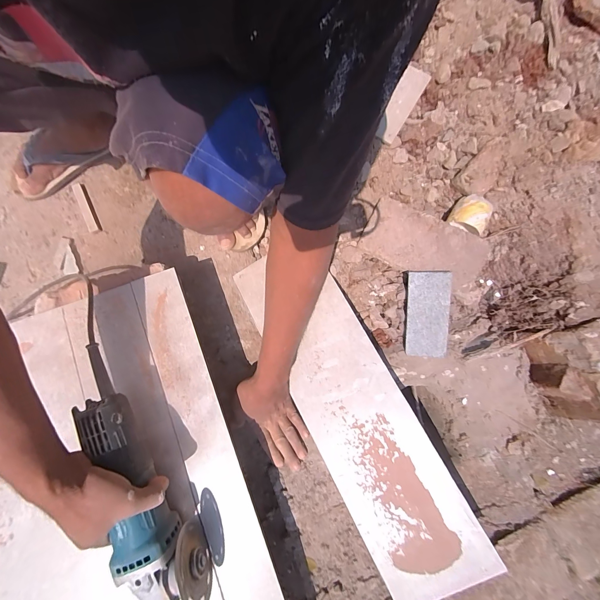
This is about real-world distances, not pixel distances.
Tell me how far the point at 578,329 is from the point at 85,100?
77.5 centimetres

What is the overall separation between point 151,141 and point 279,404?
427 mm

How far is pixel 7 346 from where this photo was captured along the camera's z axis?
0.279 m

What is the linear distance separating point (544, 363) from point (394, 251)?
317 mm

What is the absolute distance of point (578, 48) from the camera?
0.564 m

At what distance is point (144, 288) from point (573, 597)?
32.15 inches

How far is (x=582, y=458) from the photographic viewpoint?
1.757 ft

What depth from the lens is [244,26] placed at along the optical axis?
167mm

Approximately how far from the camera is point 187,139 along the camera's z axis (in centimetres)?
19.3

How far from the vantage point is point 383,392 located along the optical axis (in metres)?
0.489

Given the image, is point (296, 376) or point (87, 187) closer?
point (296, 376)

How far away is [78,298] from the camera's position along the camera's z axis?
0.459 meters

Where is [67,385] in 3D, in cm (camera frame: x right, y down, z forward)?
(-32.8, 12.1, 42.3)

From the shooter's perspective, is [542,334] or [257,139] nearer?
[257,139]

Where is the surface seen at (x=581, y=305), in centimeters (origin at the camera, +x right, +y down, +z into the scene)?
(43.7, 0.8, 46.6)

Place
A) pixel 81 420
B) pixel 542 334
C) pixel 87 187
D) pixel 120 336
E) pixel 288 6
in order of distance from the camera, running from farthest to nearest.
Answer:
1. pixel 87 187
2. pixel 542 334
3. pixel 120 336
4. pixel 81 420
5. pixel 288 6

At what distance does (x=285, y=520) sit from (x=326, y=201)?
1.618ft

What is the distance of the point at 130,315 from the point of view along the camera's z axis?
448 mm

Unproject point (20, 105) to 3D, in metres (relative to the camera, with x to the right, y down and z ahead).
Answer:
(-0.350, -0.243, 0.375)

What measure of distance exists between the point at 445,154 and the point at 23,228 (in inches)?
32.54

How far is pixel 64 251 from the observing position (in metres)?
0.568

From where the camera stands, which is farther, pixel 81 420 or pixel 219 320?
pixel 219 320

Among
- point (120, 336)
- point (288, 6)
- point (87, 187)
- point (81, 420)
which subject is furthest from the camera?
point (87, 187)
